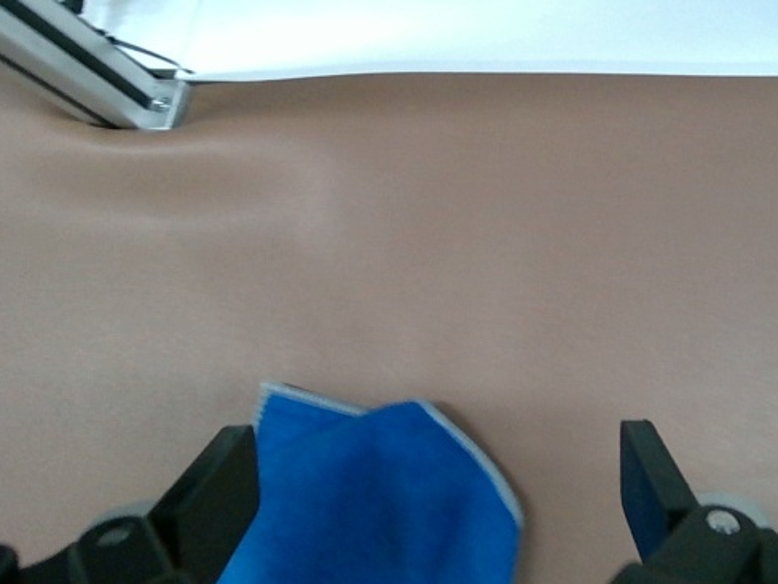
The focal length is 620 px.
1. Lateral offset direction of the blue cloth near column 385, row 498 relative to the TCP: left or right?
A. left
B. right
A. left
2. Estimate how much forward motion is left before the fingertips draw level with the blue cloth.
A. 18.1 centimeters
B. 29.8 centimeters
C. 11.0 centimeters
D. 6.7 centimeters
C. 11.0 centimeters
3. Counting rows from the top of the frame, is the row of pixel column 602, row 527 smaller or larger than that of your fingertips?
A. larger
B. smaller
A. larger
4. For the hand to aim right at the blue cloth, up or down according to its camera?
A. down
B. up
A. down
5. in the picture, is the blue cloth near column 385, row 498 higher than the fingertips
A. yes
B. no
B. no
